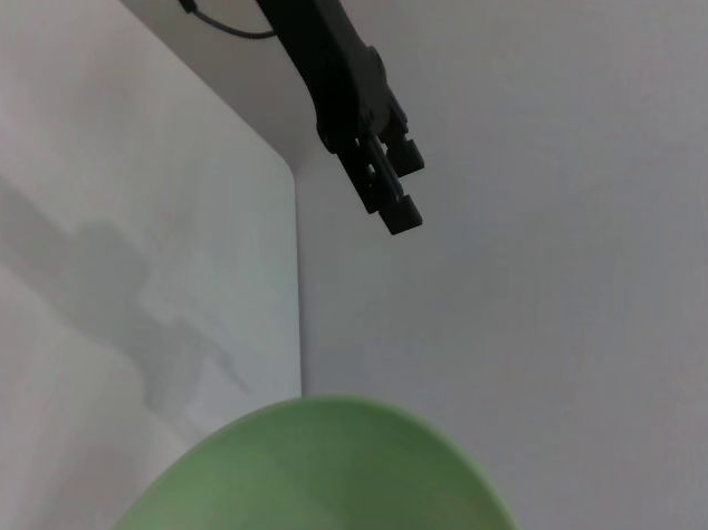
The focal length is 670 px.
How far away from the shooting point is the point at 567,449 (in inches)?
18.95

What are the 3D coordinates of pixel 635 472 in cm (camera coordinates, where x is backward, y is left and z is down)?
(-44.6, -18.5, 13.7)

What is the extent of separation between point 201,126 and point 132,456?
15.60 inches

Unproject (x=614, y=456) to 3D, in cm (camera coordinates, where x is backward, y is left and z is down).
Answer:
(-45.9, -17.7, 13.0)

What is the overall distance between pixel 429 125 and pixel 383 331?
0.26 metres

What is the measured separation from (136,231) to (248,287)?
0.14 meters

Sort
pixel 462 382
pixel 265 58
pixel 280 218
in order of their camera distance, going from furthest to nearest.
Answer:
pixel 265 58
pixel 280 218
pixel 462 382

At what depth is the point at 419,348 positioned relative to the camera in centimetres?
61.1

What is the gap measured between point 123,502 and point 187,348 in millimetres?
143

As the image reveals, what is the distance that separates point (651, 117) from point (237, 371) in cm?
42.0

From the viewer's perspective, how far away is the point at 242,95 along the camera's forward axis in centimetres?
110.6

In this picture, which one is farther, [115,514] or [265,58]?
[265,58]

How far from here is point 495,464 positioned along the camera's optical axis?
509 mm

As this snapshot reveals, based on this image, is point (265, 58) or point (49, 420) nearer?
point (49, 420)

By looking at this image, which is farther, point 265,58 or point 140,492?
point 265,58

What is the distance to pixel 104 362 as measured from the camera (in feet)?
1.54

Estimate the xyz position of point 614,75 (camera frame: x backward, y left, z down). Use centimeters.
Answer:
(-63.6, -24.4, -17.8)

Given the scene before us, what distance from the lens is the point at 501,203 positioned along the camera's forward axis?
0.64m

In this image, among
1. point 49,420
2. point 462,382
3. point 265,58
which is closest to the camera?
point 49,420

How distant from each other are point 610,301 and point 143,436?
1.170ft

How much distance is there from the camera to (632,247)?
0.53 meters

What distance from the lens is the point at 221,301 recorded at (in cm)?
61.8

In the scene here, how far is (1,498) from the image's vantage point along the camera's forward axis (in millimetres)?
364
